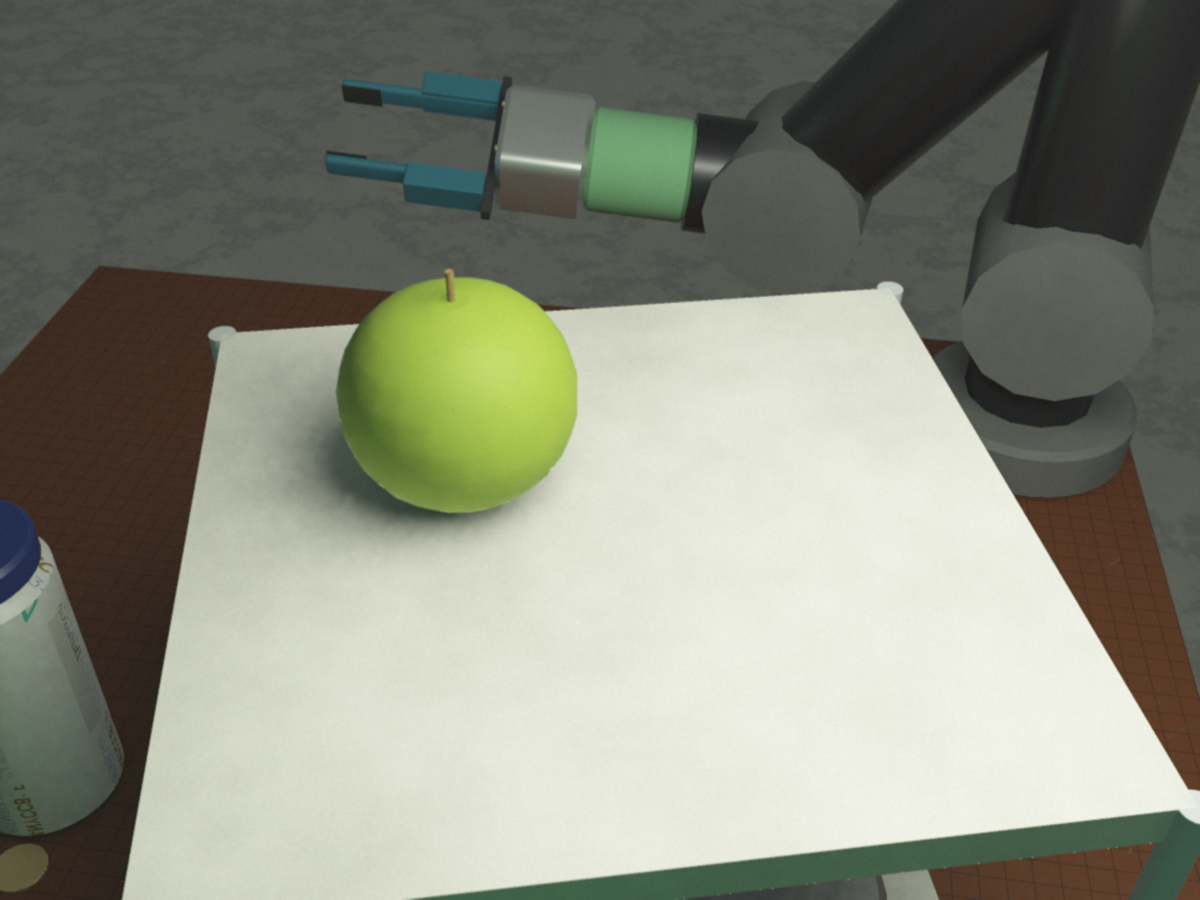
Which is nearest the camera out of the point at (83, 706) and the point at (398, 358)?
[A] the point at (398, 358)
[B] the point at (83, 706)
[A]
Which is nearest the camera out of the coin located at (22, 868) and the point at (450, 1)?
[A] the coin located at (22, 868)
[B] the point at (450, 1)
[A]
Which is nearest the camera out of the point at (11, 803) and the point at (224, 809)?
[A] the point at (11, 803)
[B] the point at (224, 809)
[B]
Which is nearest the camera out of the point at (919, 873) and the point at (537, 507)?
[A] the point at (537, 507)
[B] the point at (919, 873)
[A]
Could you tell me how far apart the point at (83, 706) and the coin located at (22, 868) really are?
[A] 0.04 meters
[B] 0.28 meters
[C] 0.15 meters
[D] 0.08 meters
[D]
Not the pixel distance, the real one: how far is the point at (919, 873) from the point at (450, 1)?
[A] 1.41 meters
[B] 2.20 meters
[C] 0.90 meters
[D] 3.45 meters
[D]
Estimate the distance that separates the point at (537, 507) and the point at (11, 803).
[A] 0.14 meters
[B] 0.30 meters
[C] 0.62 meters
[B]
